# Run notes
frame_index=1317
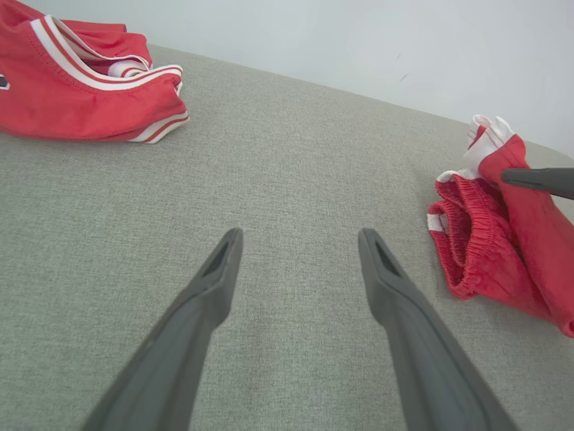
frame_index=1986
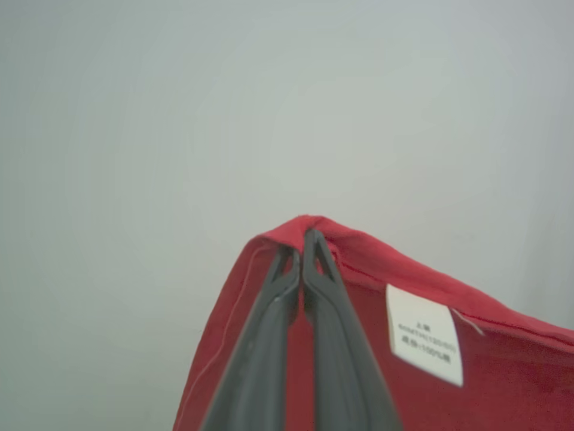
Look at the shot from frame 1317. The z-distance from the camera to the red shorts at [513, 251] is 0.211 m.
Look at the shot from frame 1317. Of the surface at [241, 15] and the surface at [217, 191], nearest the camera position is the surface at [217, 191].
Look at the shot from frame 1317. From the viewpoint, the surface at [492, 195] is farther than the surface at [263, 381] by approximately 0.055 m.
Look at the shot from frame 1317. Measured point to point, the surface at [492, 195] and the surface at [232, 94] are 0.282 m apart.
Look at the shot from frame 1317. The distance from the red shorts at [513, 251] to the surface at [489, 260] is 0.019 m.
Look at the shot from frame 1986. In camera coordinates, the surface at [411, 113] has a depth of 0.527 m.
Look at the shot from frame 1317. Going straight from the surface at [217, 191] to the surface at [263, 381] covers 0.139 m.
